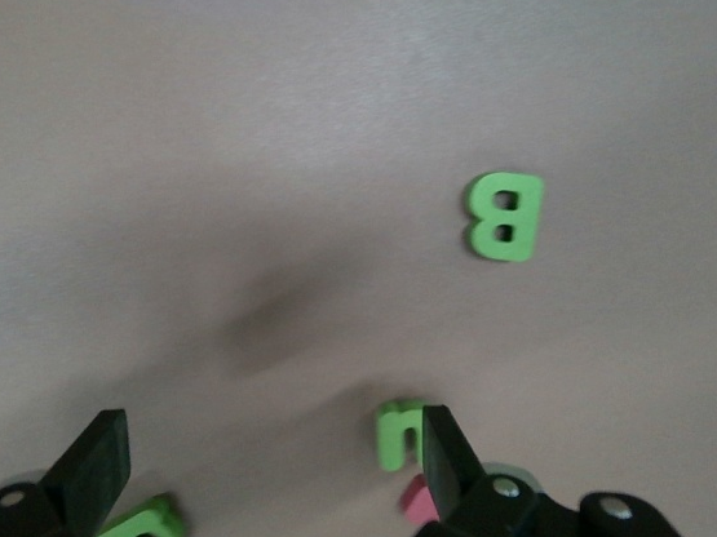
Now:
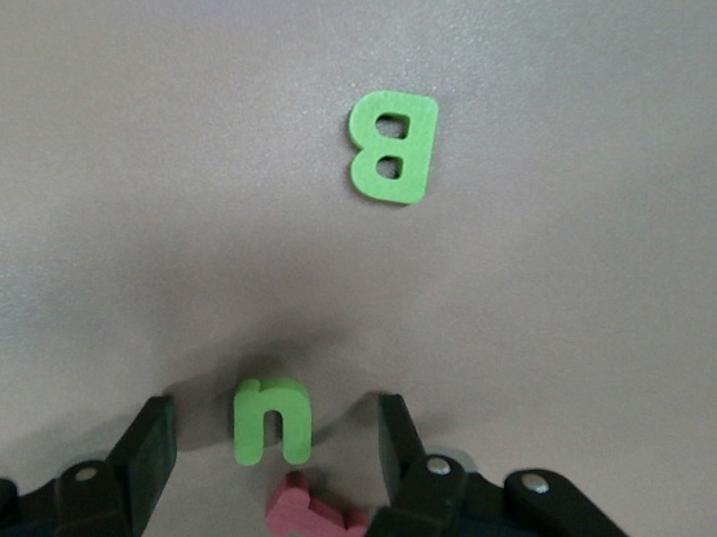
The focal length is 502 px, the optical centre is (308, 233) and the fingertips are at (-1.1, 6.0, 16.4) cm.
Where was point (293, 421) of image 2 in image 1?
[420, 437]
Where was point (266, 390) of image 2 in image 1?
[406, 412]
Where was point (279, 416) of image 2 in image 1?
[410, 430]
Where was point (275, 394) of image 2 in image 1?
[413, 415]
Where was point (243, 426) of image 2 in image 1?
[388, 441]
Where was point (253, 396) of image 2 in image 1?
[396, 417]
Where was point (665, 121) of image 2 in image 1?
out of view
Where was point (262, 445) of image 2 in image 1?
[402, 455]
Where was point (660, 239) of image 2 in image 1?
out of view
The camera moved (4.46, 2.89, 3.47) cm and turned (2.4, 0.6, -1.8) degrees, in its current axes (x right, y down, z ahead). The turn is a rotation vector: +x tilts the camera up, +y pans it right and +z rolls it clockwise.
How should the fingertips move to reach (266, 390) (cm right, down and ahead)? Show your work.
Same point in image 1: (406, 412)
Lens distortion: small
Without the rotation = (406, 412) rotated by (-2.4, -0.6, 1.8) degrees = (396, 439)
Shift in x = 396 − 266 = 130 px
Pixels from centre = 396 − 308 = 88 px
Depth = (focal length × move right − pixels from centre × move ahead) / shift = (502 × 4.46 − 88 × 3.47) / 130 = (2238.92 − 305.36) / 130 = 1933.56 / 130 = 14.9 cm
Right of the camera = (x − centre x) × depth / focal length = (266 − 308) × 14.9 / 502 = -1.2 cm
Down from the camera = (y − centre y) × depth / focal length = (390 − 233) × 14.9 / 502 = 4.7 cm
Offset = (right, down, depth) − fingertips = (-1.2, 4.7, 14.9) − (-1.1, 6.0, 16.4) = (-0.1, -1.3, -1.5) cm
Between the fingers? maybe
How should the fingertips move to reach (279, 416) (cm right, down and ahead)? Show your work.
Same point in image 1: (410, 430)
Lens distortion: small
Without the rotation = (410, 430) rotated by (-2.4, -0.6, 1.8) degrees = (400, 457)
Shift in x = 400 − 279 = 121 px
Pixels from centre = 400 − 308 = 92 px
Depth = (focal length × move right − pixels from centre × move ahead) / shift = (502 × 4.46 − 92 × 3.47) / 121 = (2238.92 − 319.24) / 121 = 1919.68 / 121 = 15.9 cm
Right of the camera = (x − centre x) × depth / focal length = (279 − 308) × 15.9 / 502 = -0.9 cm
Down from the camera = (y − centre y) × depth / focal length = (416 − 233) × 15.9 / 502 = 5.8 cm
Offset = (right, down, depth) − fingertips = (-0.9, 5.8, 15.9) − (-1.1, 6.0, 16.4) = (0.2, -0.2, -0.5) cm
Between the fingers? yes
